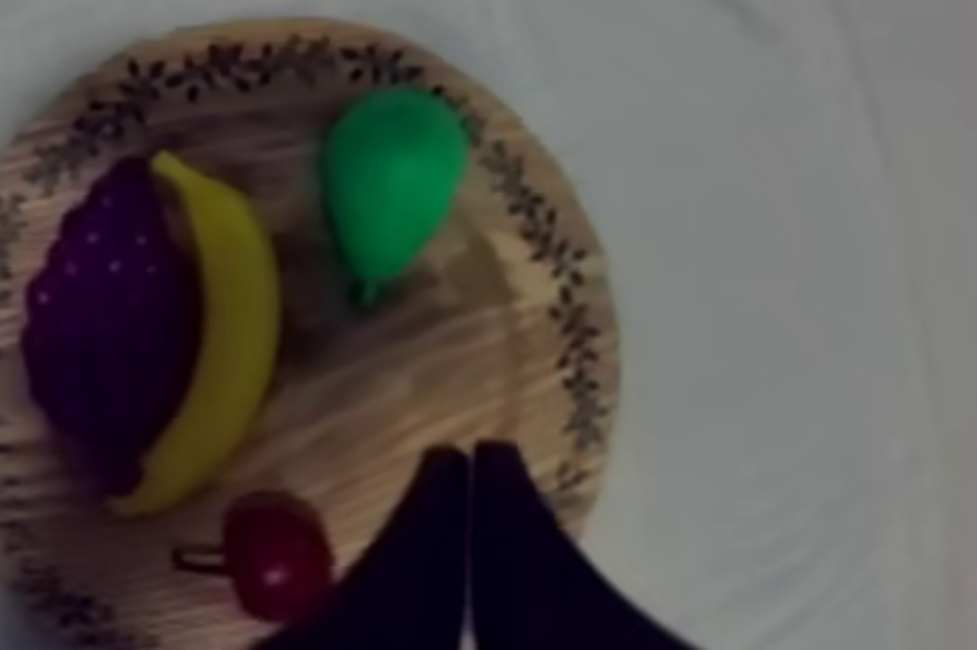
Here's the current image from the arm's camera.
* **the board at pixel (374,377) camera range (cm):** 39.3
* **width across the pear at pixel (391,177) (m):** 0.057
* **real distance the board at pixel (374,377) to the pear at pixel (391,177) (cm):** 9.8
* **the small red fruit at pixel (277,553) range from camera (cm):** 33.3
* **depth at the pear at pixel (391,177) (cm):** 34.2
